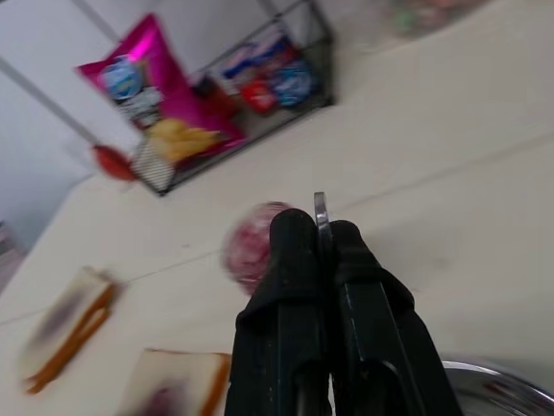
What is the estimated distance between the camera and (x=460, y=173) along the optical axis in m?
0.27

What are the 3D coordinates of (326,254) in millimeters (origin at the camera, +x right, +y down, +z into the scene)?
(12, 11, 89)

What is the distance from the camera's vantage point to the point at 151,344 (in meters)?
0.36

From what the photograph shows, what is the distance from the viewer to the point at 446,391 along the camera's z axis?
57 millimetres

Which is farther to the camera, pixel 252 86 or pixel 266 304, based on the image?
pixel 252 86

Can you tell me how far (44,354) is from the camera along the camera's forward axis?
42.6cm

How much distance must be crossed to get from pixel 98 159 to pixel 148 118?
0.752ft

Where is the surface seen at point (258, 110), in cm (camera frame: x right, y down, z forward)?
(-2.4, -13.2, 51.1)

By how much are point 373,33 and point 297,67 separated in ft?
0.36

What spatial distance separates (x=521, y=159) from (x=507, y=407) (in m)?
0.16

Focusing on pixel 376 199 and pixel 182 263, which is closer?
pixel 376 199

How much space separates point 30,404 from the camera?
427mm

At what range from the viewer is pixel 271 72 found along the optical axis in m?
0.44

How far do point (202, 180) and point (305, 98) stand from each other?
18.2cm

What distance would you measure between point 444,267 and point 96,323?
38.3cm

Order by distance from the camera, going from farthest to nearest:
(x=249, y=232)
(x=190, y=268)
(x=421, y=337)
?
(x=190, y=268), (x=249, y=232), (x=421, y=337)

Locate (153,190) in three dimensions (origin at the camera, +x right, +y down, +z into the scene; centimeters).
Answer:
(-18.2, -2.5, 55.8)

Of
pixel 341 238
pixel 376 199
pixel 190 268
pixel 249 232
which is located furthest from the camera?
pixel 190 268

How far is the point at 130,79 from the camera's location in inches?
18.07

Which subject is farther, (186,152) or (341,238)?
(186,152)

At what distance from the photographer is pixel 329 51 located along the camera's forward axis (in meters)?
0.53

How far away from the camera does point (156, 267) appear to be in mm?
451

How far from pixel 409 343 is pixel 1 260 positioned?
1351 millimetres
